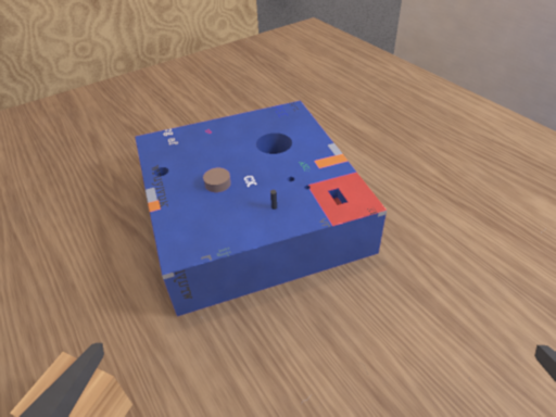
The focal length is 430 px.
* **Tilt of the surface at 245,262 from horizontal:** 90 deg
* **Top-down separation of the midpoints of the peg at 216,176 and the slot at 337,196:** 8.8 centimeters
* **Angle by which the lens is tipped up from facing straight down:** 46 deg
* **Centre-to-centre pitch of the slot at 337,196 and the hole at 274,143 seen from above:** 8.1 centimeters
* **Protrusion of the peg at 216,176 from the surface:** 0.7 centimeters
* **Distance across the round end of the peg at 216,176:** 1.9 centimeters
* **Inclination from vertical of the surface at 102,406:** 0 deg
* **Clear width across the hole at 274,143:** 3.0 centimeters
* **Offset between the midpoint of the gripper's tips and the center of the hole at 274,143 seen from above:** 23.8 centimeters
